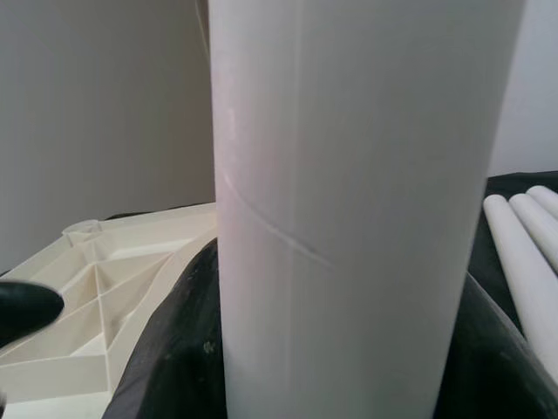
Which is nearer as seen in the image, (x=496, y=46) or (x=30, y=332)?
(x=496, y=46)

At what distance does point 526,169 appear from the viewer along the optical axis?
0.520 meters

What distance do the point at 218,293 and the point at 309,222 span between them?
24mm

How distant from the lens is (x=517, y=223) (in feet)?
1.249

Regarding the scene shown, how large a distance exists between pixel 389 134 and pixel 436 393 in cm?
4.6

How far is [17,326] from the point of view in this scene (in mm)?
142

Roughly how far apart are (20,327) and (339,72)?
16.1 cm

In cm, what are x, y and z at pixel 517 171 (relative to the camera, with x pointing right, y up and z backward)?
(35.7, 5.0, -52.3)

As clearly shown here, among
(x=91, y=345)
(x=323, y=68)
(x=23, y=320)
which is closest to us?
(x=323, y=68)

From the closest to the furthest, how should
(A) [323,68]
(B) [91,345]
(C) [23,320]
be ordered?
1. (A) [323,68]
2. (C) [23,320]
3. (B) [91,345]

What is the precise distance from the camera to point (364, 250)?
0.053 metres

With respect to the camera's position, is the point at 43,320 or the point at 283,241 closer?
the point at 283,241

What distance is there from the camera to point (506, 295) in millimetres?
296

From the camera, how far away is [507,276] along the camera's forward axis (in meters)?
0.306

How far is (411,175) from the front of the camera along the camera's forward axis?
5.1 centimetres

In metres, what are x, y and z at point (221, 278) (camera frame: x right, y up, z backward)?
(-0.010, -0.013, -0.061)

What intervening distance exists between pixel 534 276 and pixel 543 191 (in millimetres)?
200

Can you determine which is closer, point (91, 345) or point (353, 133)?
point (353, 133)

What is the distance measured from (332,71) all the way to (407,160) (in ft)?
0.053

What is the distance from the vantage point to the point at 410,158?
0.163 ft

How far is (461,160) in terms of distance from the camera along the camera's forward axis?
53 mm

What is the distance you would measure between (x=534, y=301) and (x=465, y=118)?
0.275m

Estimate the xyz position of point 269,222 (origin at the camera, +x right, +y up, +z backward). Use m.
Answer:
(-0.001, -0.003, -0.055)
